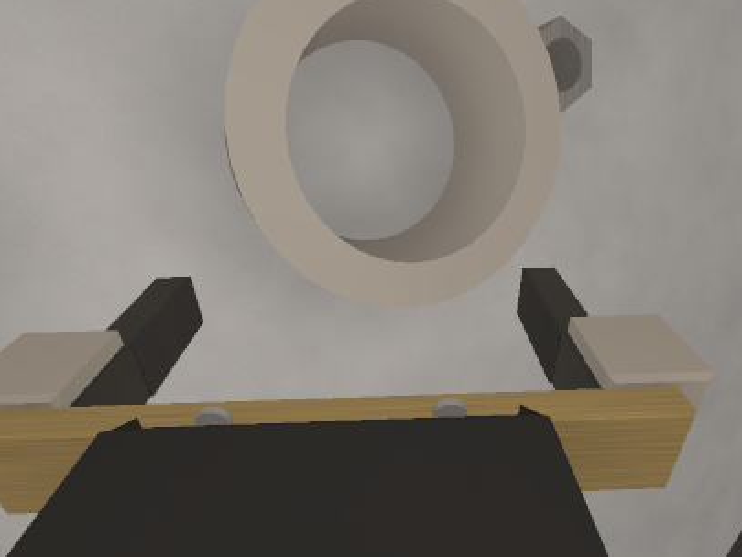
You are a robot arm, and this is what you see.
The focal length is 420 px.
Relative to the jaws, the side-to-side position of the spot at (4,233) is 4.3 inches to the left.
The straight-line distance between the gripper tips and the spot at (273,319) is 2.8 inches.
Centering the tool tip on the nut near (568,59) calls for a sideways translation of 3.4 inches to the right.
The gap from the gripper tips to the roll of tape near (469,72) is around 3.6 inches.
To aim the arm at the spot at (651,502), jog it 7.1 inches to the right and 8.7 inches down.
